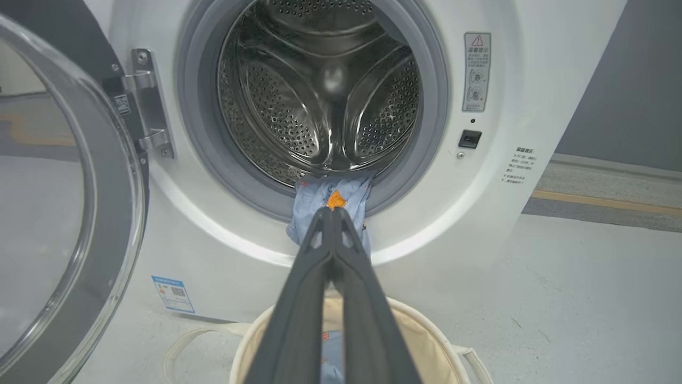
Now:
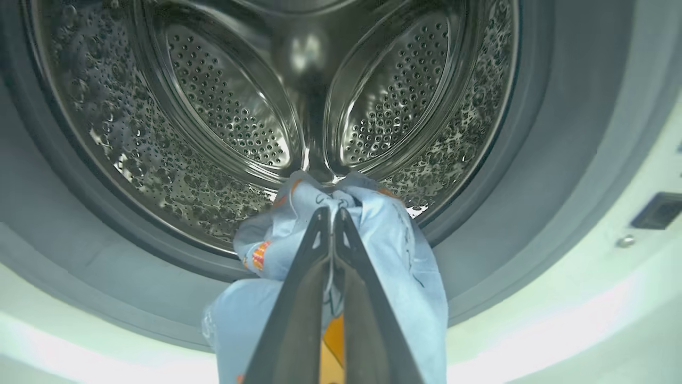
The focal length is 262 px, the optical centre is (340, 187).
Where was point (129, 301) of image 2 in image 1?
[247, 186]
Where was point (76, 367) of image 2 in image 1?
[212, 229]
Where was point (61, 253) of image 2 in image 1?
[223, 157]
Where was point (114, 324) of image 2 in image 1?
[241, 195]
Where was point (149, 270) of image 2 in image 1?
[253, 177]
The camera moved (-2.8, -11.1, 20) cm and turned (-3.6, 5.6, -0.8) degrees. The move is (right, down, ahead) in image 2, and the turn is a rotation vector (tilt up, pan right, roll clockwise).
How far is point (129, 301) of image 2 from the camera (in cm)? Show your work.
In image 1: (247, 186)
Lens distortion: small
With the camera's turn undone = (247, 186) rotated by (3.6, -5.6, 0.8) degrees = (217, 168)
Disparity in y = 168 - 301 = -133 px
Pixels from centre = 168 - 187 = -19 px
Depth = (focal length × move down - pixels from centre × move ahead) / disparity = (262 × (-11.1) - (-19) × 20) / (-133) = (-2908.2 - (-380)) / (-133) = -2528.2 / (-133) = 19.0 cm
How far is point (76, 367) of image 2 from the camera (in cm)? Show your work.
In image 1: (212, 229)
Lens distortion: too large to triangulate
Estimated depth ≈ 20.1 cm
